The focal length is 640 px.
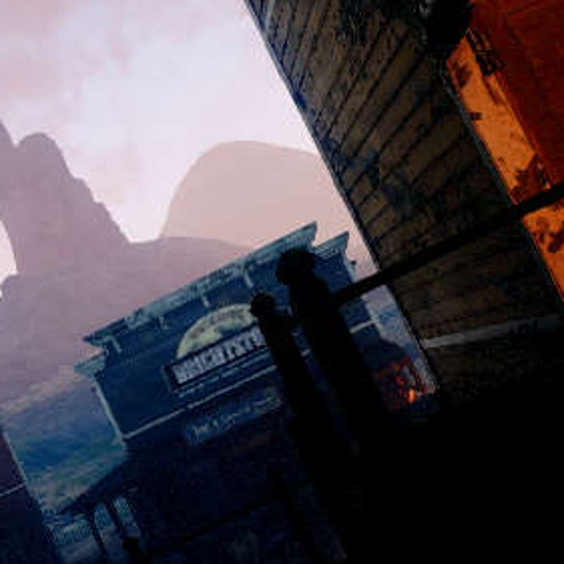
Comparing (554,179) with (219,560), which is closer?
(554,179)

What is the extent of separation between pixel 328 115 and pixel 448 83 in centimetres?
266

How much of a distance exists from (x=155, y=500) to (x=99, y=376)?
4971 millimetres

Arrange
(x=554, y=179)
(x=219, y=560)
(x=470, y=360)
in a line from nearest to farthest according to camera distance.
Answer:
(x=554, y=179), (x=470, y=360), (x=219, y=560)

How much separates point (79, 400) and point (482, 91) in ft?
211

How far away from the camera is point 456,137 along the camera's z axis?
5.02m

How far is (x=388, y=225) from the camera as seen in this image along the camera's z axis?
691cm

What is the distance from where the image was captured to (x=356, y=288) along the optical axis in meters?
2.78

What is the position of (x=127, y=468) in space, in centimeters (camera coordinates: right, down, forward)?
(-539, 656, 2135)

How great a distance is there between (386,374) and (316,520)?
525cm

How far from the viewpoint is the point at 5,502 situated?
23.8 metres

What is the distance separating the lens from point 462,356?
21.7 feet

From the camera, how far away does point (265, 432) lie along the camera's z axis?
20.4 m

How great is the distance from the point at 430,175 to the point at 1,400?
241 feet

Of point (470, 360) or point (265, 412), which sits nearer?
point (470, 360)

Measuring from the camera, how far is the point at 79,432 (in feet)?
192

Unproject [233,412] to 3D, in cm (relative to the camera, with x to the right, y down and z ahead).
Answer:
(-159, 428, 2042)

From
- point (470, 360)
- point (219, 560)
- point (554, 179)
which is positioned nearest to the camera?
point (554, 179)

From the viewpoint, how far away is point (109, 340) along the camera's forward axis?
2260cm

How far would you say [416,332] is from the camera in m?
7.49

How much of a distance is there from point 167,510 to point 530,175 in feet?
65.9

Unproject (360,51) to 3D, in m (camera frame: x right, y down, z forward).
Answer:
(0.62, -1.92, 5.87)
